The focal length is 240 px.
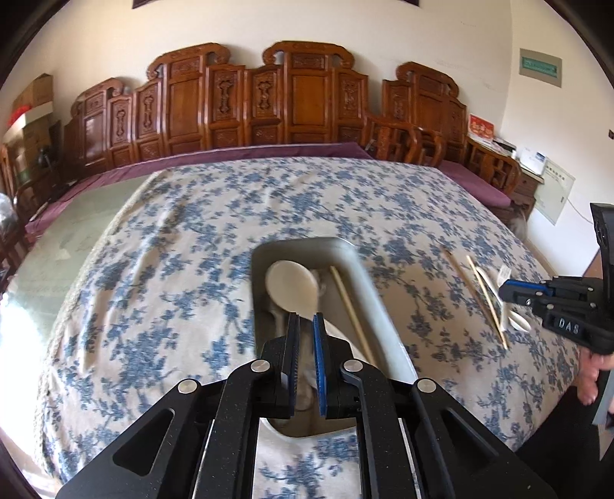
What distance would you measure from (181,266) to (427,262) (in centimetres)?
37.5

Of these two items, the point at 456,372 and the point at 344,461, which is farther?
the point at 456,372

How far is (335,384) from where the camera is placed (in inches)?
2.90

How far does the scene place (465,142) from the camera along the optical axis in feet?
4.064

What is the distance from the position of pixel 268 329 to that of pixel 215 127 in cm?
125.0

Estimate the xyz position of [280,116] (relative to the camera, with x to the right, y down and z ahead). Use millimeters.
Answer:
(-144, -790, 1109)

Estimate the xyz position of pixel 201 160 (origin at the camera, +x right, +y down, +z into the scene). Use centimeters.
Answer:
(-50.8, -48.6, 98.1)

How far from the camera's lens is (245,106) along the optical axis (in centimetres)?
105.0

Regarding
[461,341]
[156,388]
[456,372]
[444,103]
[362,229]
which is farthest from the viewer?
[444,103]

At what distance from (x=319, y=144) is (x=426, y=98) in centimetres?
81.8

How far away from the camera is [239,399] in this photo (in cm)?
6.1

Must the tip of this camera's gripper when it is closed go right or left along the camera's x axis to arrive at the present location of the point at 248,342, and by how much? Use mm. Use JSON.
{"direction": "left", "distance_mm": 61}

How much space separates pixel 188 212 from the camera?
41.5 cm

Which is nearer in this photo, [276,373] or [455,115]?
[276,373]

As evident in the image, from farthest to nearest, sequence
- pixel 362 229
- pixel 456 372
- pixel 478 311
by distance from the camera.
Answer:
pixel 362 229, pixel 478 311, pixel 456 372

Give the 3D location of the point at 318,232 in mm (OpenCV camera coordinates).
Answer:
(19, -48, 383)

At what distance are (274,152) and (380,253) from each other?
35.32 inches

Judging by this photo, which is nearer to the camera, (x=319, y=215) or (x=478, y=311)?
(x=478, y=311)

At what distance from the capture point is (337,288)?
0.291 meters

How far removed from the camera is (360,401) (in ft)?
0.216

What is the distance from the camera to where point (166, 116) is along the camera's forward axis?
982 mm

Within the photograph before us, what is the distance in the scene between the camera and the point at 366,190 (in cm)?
51.9

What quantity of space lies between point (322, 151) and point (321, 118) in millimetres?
257

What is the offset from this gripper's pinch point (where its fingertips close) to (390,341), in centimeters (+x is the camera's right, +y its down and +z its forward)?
(7.6, 3.8, 6.6)

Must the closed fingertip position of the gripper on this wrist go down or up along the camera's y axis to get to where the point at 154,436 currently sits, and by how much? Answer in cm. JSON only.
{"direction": "down", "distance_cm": 1.7}

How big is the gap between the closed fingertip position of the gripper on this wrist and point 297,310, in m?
0.107

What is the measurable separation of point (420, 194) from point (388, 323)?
0.466 metres
